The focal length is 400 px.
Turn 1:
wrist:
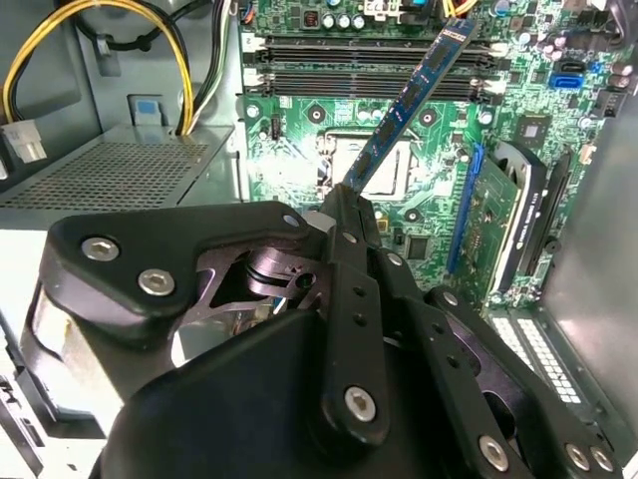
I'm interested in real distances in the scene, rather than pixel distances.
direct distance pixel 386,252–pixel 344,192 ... 1.5 in
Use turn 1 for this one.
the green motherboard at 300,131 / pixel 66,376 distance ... 8.8 in
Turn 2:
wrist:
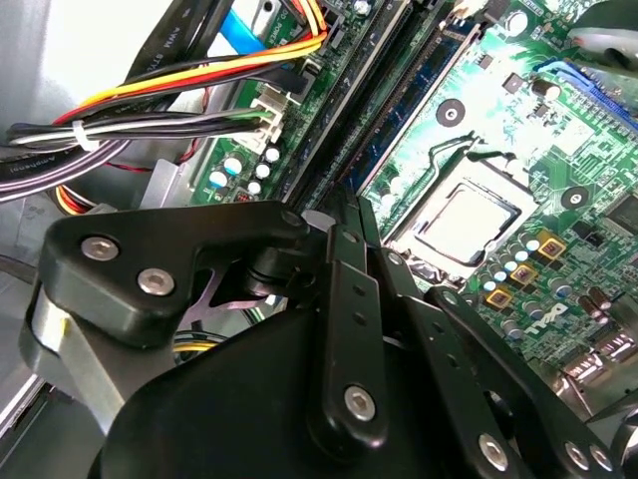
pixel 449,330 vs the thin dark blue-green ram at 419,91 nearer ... Pixel 449,330
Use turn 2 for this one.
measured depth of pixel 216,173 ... 6.9 in
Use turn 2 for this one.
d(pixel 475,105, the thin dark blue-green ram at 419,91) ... 1.2 in
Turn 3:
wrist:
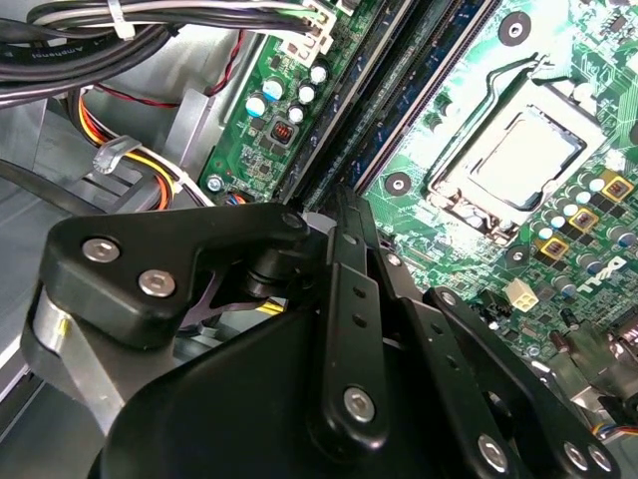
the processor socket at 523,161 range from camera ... 6.7 in
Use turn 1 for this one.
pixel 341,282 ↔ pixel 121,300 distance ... 1.9 in
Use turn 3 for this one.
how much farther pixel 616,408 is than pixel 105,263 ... 5.1 in
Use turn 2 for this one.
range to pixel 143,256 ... 3.0 in
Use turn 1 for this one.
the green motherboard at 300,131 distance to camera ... 10.8 in
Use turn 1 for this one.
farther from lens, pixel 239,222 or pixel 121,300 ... Pixel 239,222
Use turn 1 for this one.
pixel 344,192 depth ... 6.2 in
